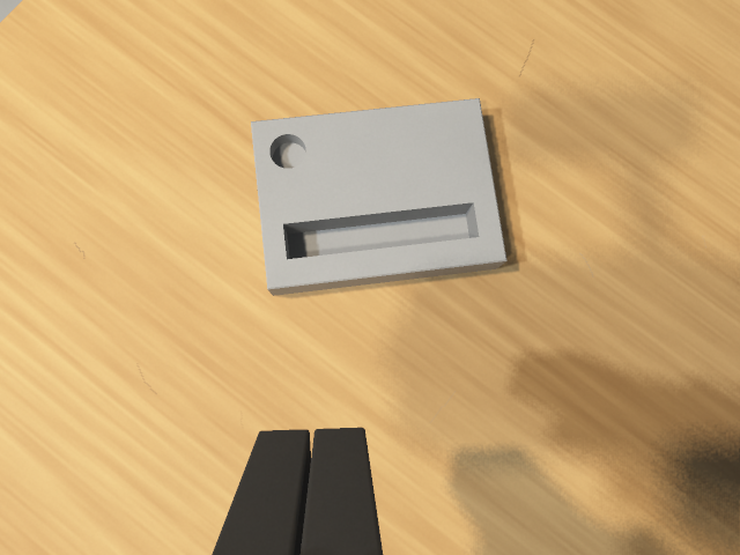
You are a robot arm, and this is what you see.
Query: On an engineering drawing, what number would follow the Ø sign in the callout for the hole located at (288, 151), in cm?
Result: 1.3cm
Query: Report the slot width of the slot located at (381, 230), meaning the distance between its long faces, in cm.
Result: 1.3cm
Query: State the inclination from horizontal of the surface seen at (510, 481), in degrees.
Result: 0°
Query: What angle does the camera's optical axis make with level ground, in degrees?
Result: 80°
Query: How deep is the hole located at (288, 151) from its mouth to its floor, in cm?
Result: 0.8cm
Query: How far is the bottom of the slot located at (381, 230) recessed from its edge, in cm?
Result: 1.5cm
